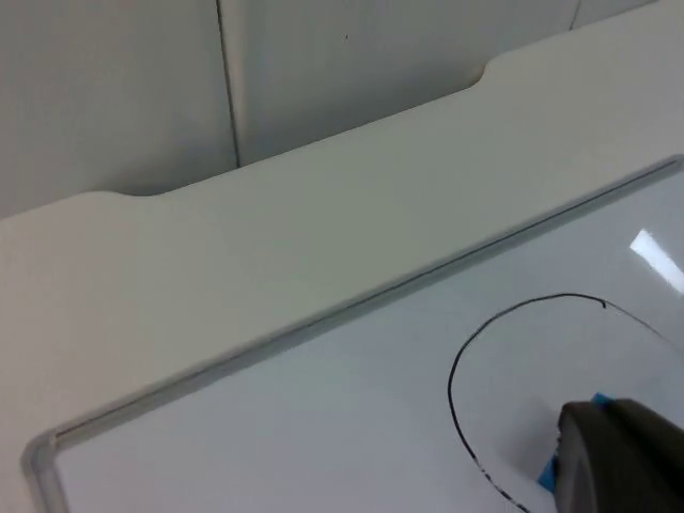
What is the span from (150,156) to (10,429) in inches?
10.11

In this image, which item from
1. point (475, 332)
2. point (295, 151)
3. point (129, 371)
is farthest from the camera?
point (295, 151)

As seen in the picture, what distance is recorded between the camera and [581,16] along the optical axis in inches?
28.70

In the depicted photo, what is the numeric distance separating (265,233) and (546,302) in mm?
225

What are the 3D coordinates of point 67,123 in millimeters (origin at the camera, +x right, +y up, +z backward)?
(-214, 111, -508)

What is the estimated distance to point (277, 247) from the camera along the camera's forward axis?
20.42 inches

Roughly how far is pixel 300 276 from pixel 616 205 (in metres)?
0.280

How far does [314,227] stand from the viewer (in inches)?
21.03

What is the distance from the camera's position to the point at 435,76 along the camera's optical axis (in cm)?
68.5

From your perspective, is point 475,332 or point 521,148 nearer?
point 475,332

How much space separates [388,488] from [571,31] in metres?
0.562

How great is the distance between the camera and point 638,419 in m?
0.109

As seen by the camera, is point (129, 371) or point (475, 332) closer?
point (129, 371)

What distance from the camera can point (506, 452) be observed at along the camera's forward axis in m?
0.423

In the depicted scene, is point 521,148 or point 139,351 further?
point 521,148

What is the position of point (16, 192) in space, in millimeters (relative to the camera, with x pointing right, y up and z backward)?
(-264, 60, -530)

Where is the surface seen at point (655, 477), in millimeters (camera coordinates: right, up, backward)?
(42, -29, -90)

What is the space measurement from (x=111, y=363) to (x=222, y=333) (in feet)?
0.249

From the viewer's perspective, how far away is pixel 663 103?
66.3 centimetres

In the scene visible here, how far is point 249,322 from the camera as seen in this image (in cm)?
47.4

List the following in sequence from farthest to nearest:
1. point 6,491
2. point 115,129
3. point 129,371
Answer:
point 115,129 → point 129,371 → point 6,491

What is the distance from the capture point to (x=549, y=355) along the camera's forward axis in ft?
1.540

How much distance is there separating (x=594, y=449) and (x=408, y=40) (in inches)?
22.91
